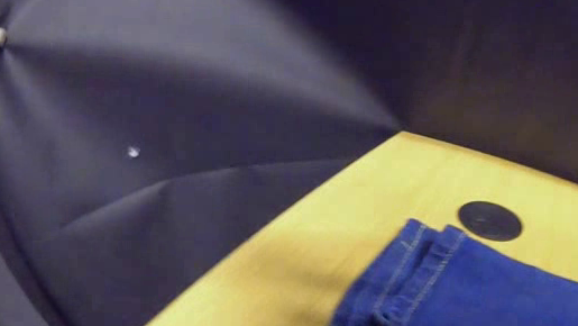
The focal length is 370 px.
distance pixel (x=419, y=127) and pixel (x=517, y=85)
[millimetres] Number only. 142
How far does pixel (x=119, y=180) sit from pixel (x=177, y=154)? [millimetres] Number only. 84
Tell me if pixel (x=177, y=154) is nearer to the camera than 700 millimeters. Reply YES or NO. YES
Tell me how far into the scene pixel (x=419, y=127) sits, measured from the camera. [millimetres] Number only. 405
